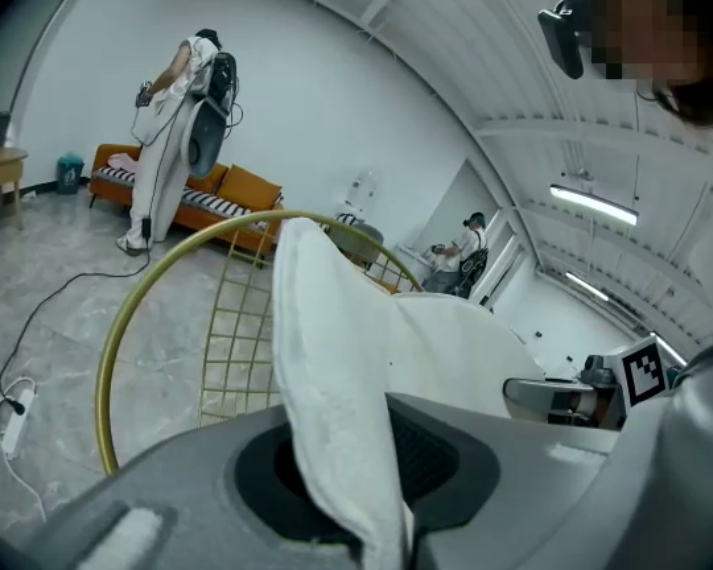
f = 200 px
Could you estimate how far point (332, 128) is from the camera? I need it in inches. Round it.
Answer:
69in
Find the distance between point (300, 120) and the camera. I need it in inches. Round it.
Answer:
63in
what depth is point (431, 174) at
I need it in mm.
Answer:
2332mm
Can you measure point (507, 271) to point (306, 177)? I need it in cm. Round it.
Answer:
484cm
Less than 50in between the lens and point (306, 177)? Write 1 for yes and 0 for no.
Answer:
0
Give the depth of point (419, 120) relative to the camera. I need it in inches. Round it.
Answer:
77in
